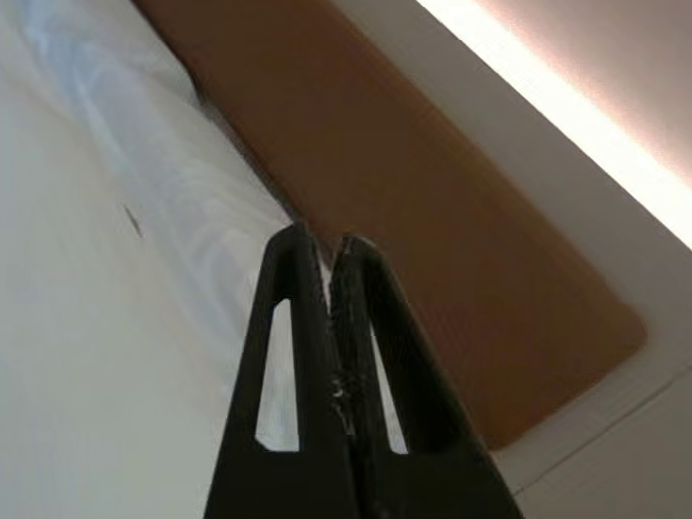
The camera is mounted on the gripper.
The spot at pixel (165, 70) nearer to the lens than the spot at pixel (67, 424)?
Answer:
No.
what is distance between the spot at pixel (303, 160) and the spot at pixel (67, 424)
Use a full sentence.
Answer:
distance from the spot at pixel (303, 160) to the spot at pixel (67, 424) is roughly 0.93m
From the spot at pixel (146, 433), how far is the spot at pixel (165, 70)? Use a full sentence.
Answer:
The distance of the spot at pixel (146, 433) from the spot at pixel (165, 70) is about 1.07m.
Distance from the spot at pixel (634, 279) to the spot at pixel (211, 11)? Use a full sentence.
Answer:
In the real scene, the spot at pixel (211, 11) and the spot at pixel (634, 279) are separated by 1.04m, point to point.
